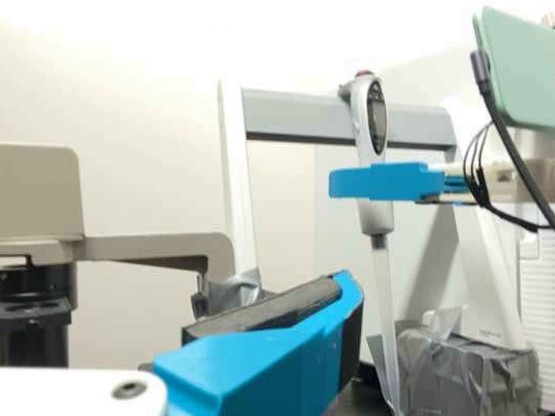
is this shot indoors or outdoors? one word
Indoors
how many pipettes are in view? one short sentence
There is one pipette.
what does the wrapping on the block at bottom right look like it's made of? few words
grey duct tape
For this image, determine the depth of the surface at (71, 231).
approximately 33.6cm
